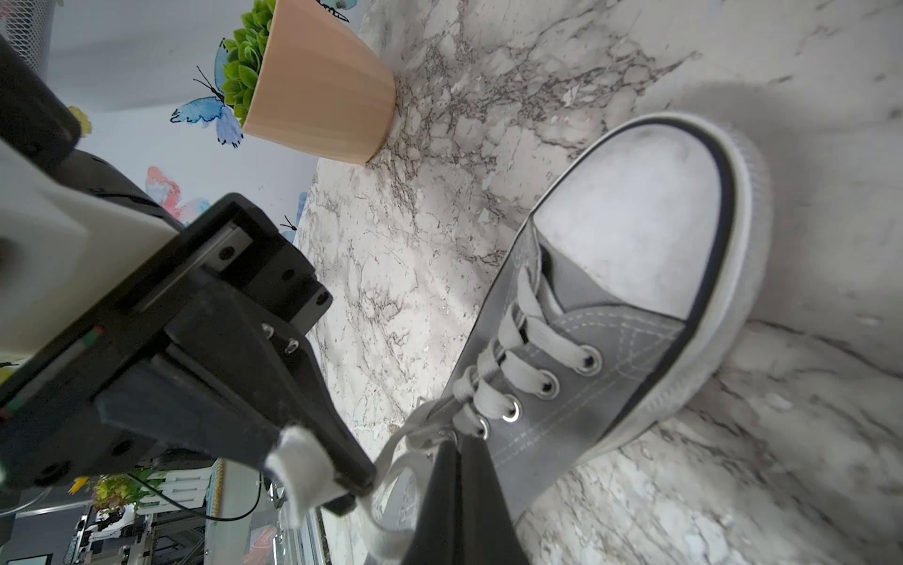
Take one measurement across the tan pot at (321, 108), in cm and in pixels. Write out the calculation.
True size ≈ 12.6 cm
Edges: (262, 63), (395, 99)
Apparent size = sqrt((395 - 262)^2 + (99 - 63)^2) = 138 px
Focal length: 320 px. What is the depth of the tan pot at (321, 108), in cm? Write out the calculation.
Depth = focal length * true size / apparent size = 320 * 12.6 / 138 = 29.2 cm
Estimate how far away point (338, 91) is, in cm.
29.7
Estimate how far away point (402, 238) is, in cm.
29.0
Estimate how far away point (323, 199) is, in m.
0.488
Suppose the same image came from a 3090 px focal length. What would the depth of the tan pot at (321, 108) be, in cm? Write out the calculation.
Depth = focal length * true size / apparent size = 3090 * 12.6 / 138 = 282.1 cm
